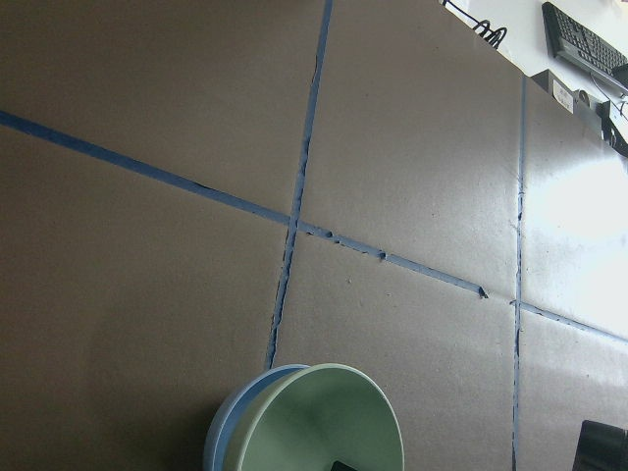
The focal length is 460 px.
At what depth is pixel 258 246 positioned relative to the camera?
1.415 feet

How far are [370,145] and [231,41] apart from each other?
0.633 ft

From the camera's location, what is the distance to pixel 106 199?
35.9 centimetres

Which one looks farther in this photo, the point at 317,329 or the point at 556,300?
the point at 556,300

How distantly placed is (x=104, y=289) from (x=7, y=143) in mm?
125

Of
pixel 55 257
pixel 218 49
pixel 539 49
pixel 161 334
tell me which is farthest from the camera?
pixel 539 49

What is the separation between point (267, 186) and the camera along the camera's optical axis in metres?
0.447

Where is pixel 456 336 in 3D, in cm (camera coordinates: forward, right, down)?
(57.7, 18.0, 12.4)

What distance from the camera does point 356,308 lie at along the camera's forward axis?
0.489 metres

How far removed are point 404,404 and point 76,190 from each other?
393mm

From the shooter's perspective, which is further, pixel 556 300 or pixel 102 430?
pixel 556 300

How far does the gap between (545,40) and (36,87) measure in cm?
115.0

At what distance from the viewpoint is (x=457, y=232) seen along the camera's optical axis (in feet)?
2.005

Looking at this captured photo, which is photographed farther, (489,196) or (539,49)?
(539,49)

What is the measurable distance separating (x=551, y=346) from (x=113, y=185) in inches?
25.98

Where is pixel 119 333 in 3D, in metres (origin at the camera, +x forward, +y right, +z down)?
(0.349, -0.149, 0.073)

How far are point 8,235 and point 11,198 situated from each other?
0.085ft

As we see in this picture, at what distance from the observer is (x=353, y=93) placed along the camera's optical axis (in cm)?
53.6

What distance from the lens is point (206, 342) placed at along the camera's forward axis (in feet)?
1.271

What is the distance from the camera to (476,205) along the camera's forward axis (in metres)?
0.644

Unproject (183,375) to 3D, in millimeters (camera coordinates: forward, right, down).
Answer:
(372, -107, 112)

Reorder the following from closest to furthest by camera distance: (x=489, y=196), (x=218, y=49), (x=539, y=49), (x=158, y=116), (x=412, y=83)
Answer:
1. (x=158, y=116)
2. (x=218, y=49)
3. (x=412, y=83)
4. (x=489, y=196)
5. (x=539, y=49)

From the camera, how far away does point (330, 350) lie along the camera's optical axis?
1.509 ft
